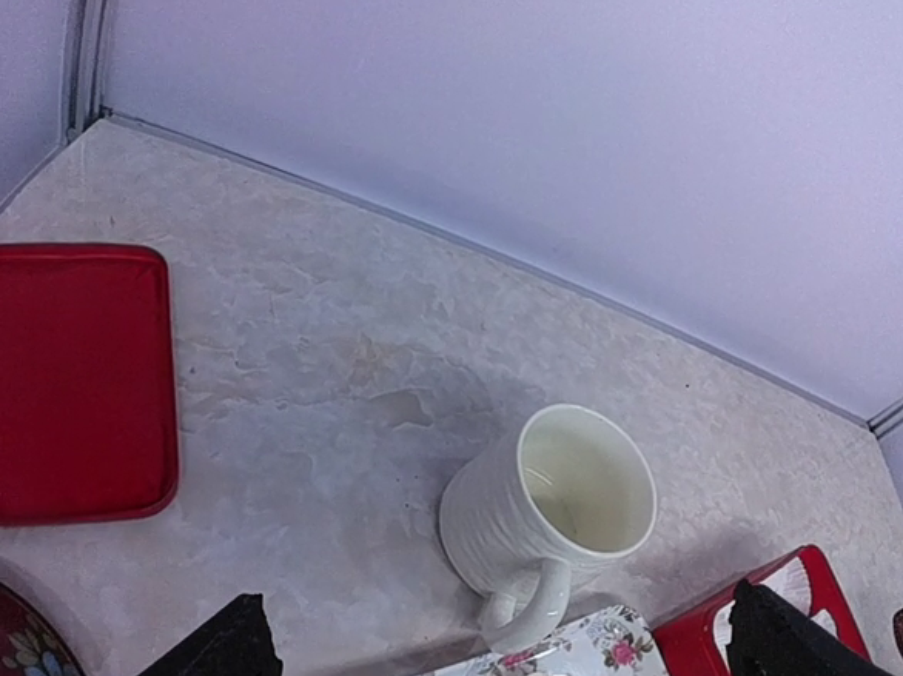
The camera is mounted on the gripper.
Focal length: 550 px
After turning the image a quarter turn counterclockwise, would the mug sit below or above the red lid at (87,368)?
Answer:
Above
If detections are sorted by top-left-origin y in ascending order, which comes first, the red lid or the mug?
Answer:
The red lid
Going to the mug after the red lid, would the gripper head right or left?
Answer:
Right
